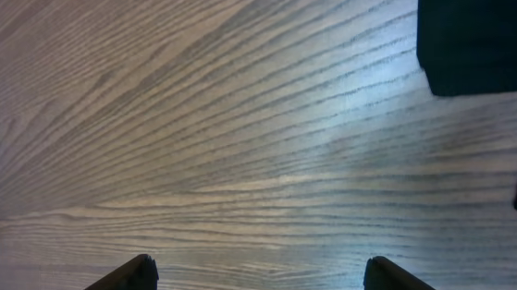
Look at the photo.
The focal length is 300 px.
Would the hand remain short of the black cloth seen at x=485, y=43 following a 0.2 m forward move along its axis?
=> No.
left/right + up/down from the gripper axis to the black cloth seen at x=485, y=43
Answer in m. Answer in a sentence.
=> Shift 0.110 m to the right and 0.064 m up.
